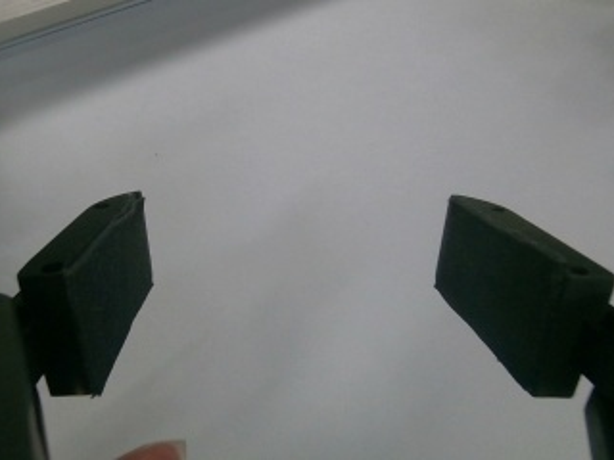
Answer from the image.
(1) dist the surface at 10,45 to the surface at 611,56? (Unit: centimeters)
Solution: It's about 35.9 cm.
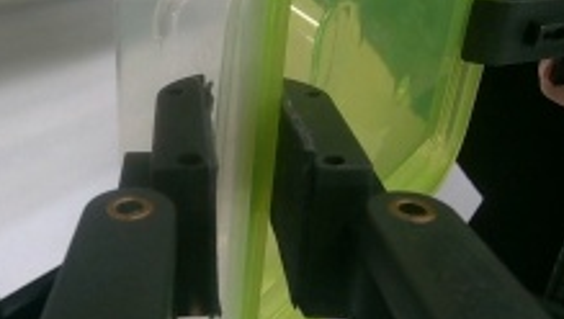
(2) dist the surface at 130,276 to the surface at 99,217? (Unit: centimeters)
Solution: It's about 1.3 cm.
